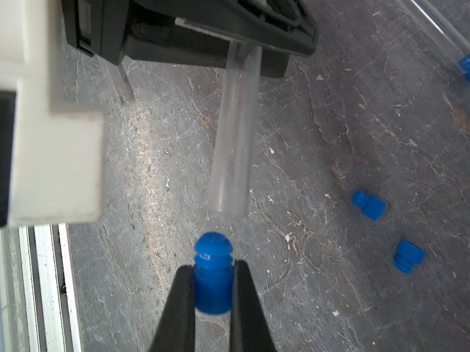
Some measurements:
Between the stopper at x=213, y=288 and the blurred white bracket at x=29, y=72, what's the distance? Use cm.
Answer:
7.8 cm
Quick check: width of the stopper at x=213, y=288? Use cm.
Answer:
1.4 cm
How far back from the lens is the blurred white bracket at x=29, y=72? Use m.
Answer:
0.059 m
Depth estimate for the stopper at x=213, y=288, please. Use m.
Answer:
0.087 m
